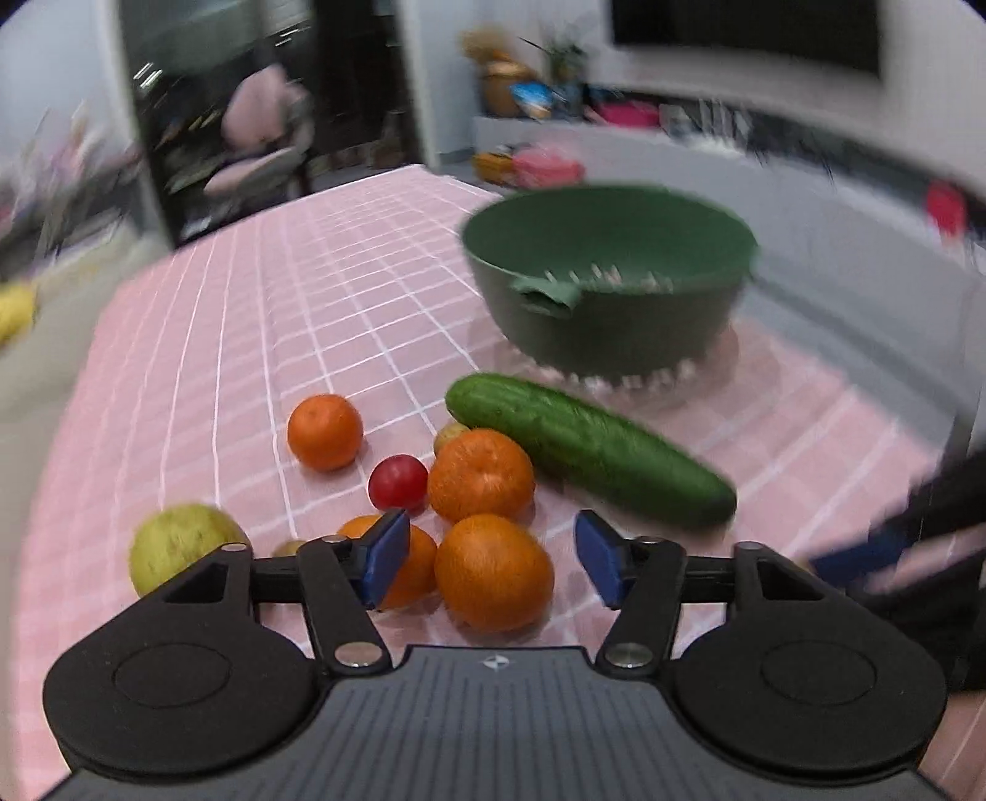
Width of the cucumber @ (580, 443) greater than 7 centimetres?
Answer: no
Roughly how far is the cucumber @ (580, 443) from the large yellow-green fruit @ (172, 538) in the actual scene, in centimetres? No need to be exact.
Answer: roughly 18 centimetres
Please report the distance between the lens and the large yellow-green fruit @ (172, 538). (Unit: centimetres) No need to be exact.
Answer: roughly 15 centimetres
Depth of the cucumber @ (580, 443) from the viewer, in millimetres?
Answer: roughly 195 millimetres
